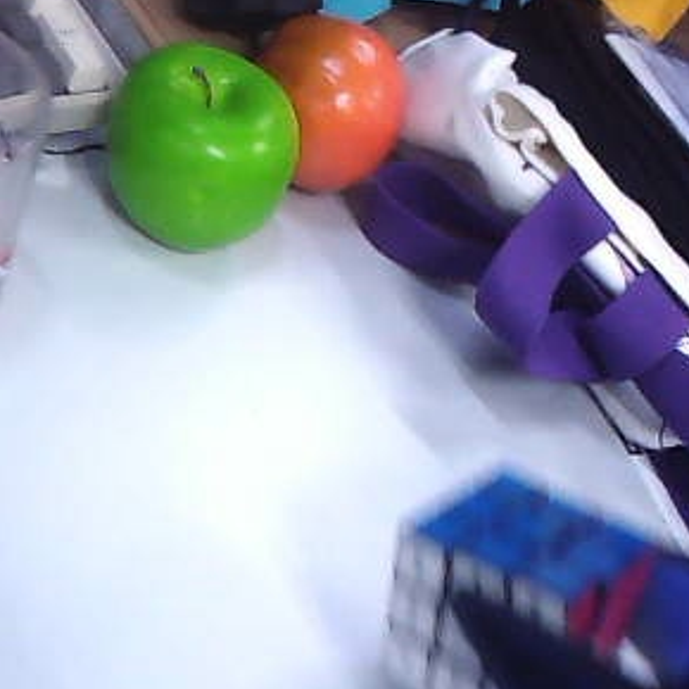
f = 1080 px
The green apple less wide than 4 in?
yes
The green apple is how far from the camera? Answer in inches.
The camera's distance to the green apple comes out to 17 in.
